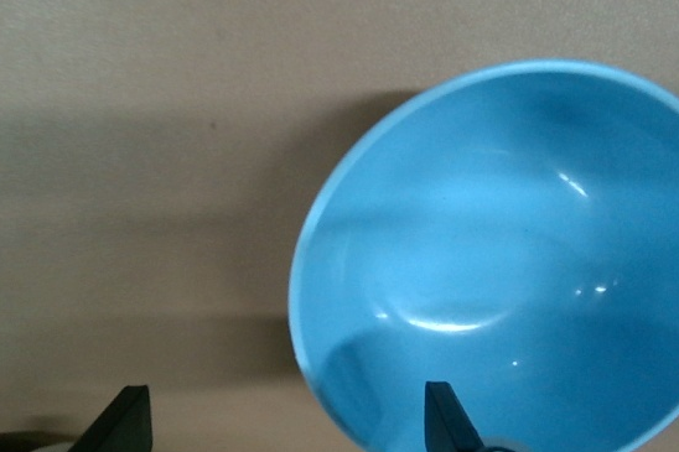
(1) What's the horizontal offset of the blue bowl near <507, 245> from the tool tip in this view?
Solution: Right 0.082m.
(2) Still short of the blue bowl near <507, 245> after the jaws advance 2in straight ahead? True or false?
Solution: False.
